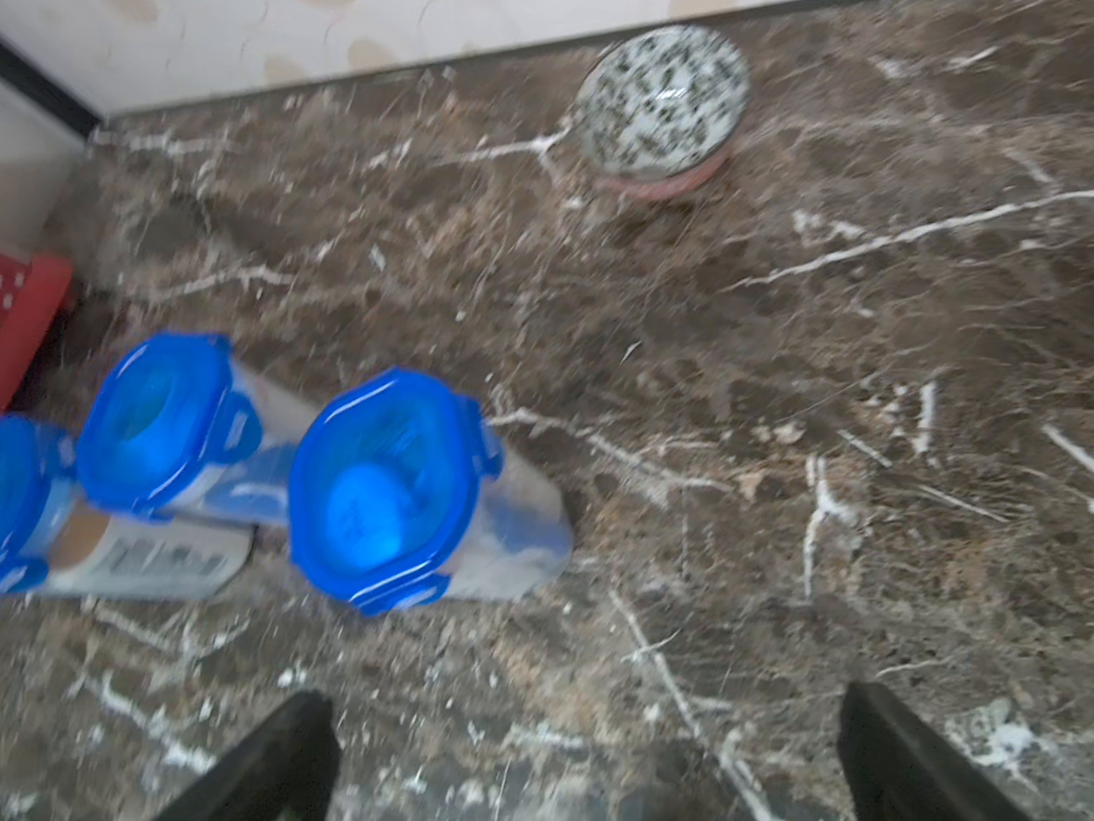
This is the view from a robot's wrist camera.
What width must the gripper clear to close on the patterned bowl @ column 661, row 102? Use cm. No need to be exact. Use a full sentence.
The true width of the patterned bowl @ column 661, row 102 is 11 cm.
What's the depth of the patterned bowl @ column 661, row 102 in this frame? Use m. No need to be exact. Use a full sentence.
Relative to the camera, the patterned bowl @ column 661, row 102 sits at a depth of 0.42 m.
